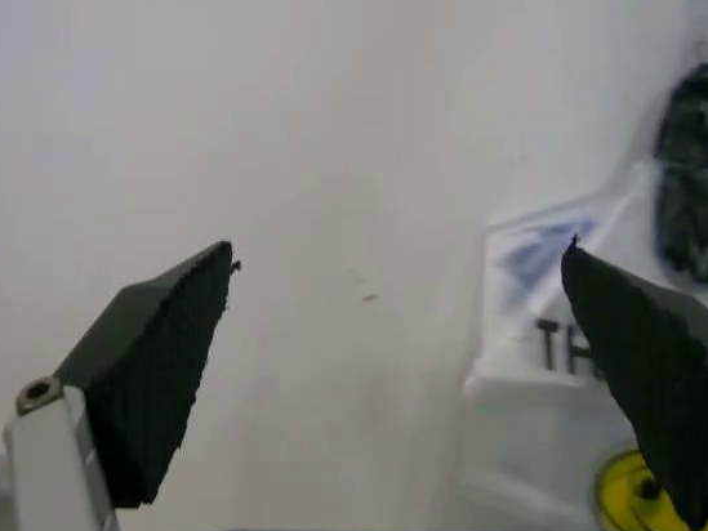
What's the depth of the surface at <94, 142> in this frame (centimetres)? approx. 31.2 cm
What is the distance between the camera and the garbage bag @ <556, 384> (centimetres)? approx. 31.4 cm
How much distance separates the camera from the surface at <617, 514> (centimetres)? approx. 32.2 cm
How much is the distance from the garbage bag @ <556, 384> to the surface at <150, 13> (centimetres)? approx. 36.3 cm
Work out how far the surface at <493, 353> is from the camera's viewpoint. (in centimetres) approx. 31.6 cm
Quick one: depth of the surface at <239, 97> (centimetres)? approx. 31.4 cm
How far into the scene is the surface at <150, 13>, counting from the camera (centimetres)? approx. 30.1 cm
